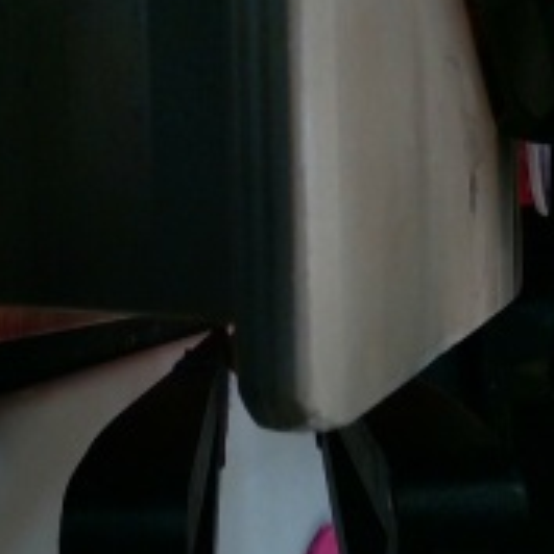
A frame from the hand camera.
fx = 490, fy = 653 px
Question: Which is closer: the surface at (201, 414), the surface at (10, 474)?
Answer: Should be the surface at (201, 414).

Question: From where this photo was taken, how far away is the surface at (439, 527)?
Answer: 2.9in or so.

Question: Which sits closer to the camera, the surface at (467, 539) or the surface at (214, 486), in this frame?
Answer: It looks like the surface at (467, 539) is nearer.

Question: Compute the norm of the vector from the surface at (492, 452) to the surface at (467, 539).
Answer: Best guess: 0.4in.

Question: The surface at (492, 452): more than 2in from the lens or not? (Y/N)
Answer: Y

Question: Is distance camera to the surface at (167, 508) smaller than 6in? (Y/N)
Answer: Y

